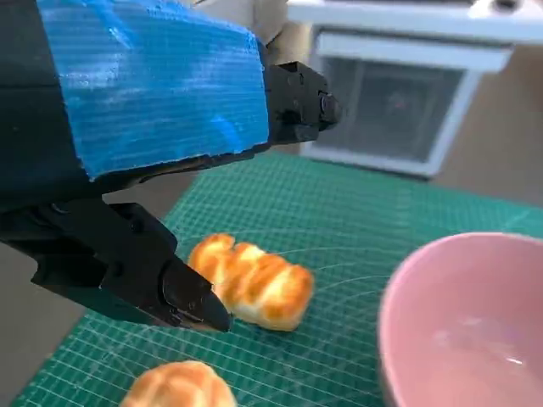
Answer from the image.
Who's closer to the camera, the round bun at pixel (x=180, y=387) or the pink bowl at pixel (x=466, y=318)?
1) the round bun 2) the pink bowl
1)
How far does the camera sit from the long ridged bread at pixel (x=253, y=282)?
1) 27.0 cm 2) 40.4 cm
1)
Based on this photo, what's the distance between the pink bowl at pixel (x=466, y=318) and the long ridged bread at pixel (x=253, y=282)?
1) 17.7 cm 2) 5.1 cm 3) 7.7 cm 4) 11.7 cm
1)
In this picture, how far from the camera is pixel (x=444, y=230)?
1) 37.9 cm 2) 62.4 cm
1)
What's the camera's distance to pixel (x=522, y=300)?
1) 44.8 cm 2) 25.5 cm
2)
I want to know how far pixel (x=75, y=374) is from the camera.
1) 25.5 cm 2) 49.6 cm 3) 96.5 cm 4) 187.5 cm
1)
